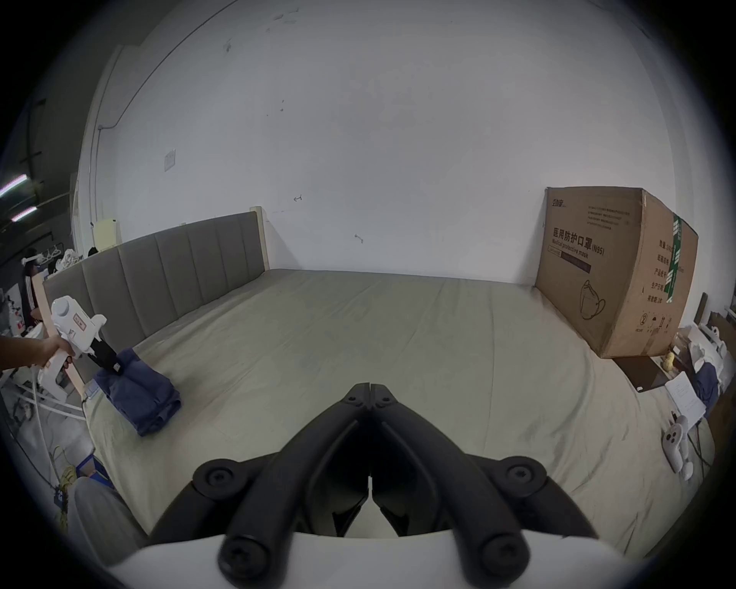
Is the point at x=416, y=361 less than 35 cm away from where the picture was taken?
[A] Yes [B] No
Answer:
B
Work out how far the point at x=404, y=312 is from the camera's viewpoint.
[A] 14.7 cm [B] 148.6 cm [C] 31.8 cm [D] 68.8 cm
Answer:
D
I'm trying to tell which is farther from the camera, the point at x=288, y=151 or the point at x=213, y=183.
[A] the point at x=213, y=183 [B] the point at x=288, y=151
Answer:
A
